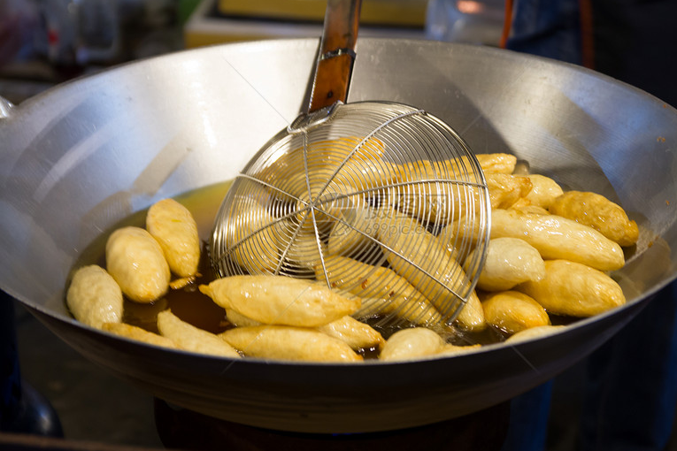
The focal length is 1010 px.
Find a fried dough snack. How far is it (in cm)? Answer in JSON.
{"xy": [333, 330], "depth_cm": 75.7}
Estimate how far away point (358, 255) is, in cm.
85.8
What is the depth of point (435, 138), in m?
0.924
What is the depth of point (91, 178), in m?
0.879
